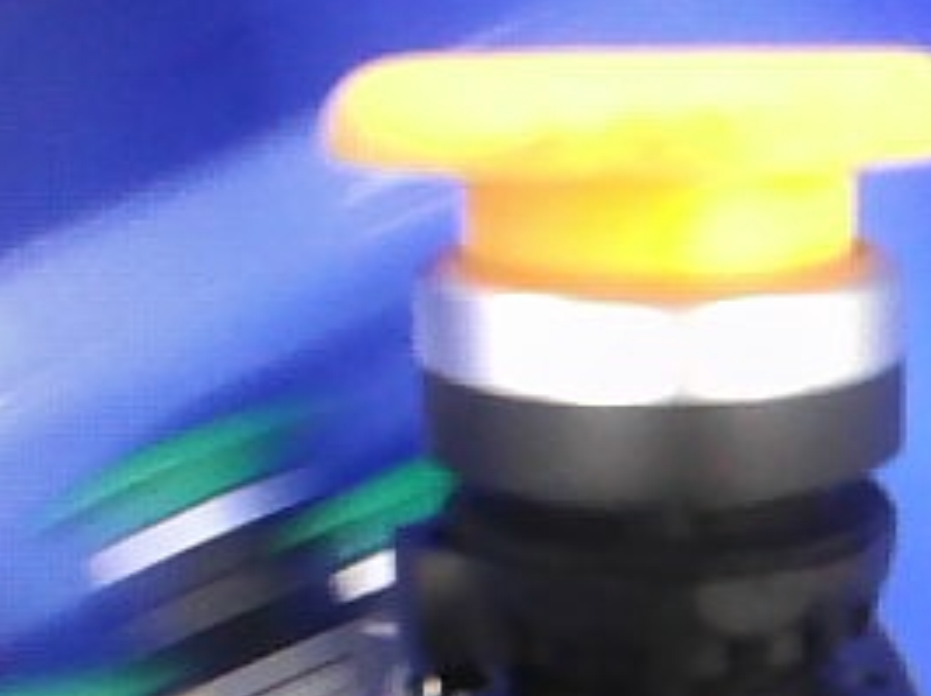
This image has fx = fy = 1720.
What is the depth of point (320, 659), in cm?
28.4
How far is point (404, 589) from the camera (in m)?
0.11
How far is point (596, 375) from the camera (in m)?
0.10
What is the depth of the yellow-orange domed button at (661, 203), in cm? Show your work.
Physical size ≈ 1.3 cm
Edges: (661, 50), (661, 295)
Apparent size = 295 - 50 = 245 px
Distance from the camera = focal length · physical size / apparent size = 1720 · 1.3 / 245 = 9.1 cm
